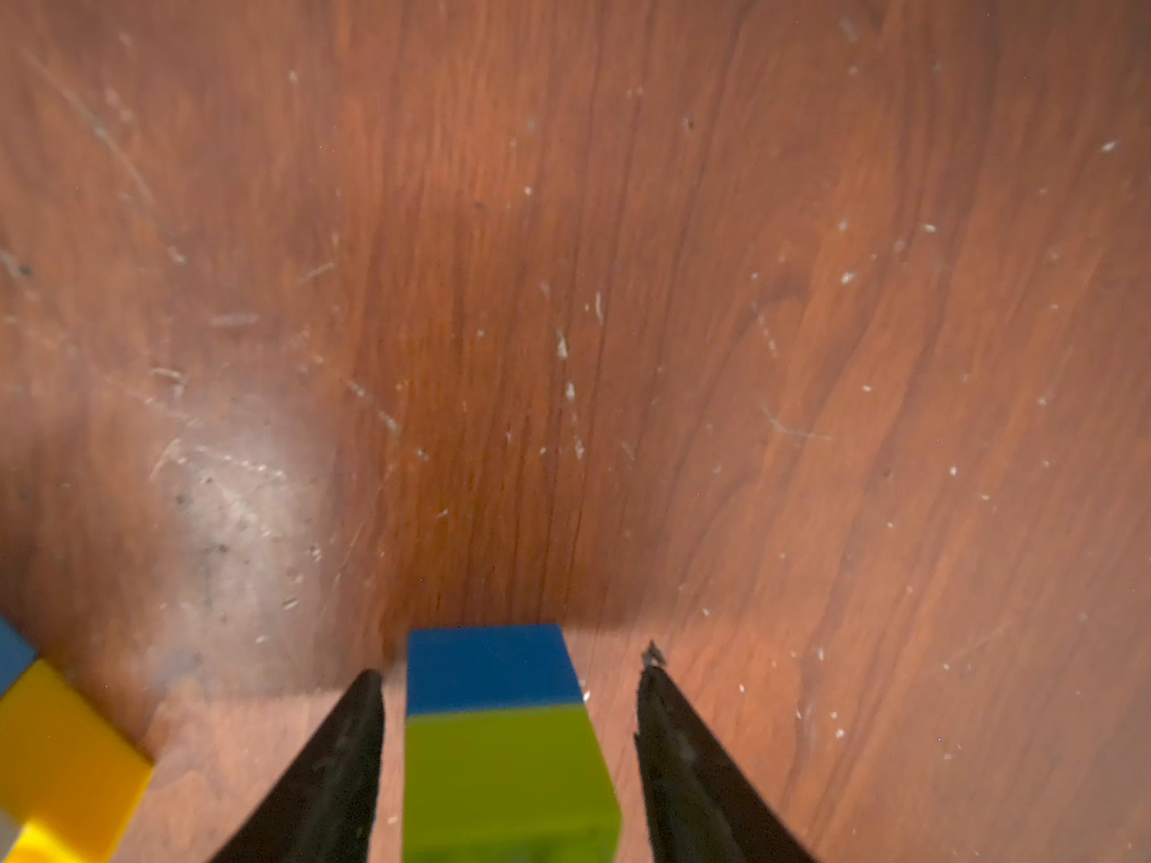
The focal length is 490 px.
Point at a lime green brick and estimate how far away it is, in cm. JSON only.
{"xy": [507, 780], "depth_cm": 7.1}
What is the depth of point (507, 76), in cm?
7.2
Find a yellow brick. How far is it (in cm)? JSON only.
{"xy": [42, 756], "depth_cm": 8.0}
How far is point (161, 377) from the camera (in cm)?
7.6
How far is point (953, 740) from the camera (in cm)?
14.6
